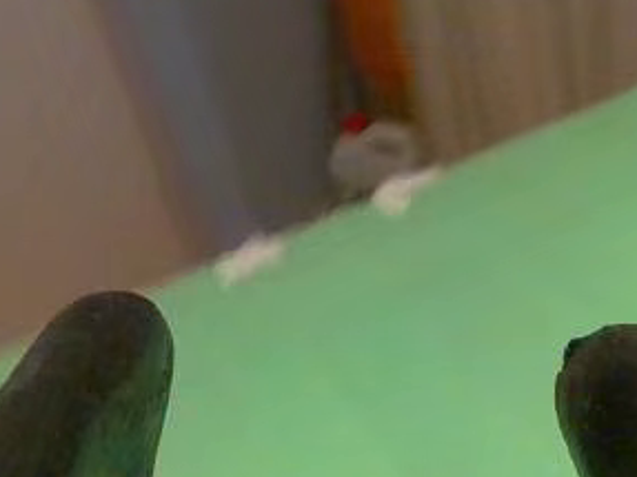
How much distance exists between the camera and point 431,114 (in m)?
1.017

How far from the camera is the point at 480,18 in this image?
0.898 metres

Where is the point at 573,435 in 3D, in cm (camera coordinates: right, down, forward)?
(2.9, 2.3, 10.1)

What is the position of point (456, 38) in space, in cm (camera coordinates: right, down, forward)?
(14.0, -20.3, 93.6)

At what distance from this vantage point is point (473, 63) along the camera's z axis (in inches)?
36.71

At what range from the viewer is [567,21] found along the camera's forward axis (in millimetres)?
823

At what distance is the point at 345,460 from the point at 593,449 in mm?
327

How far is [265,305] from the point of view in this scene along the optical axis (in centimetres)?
54.6

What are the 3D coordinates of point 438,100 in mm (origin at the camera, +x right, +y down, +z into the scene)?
(130, -149, 1000)

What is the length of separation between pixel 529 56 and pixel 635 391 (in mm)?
827

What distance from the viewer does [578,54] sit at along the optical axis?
2.726ft

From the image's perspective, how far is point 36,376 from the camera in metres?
0.079

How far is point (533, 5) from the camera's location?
2.764 ft

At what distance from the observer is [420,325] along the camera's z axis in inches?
19.10
